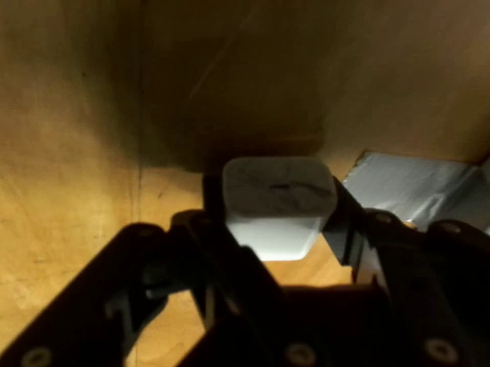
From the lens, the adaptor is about fourteen centimetres away.
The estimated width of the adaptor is four centimetres.
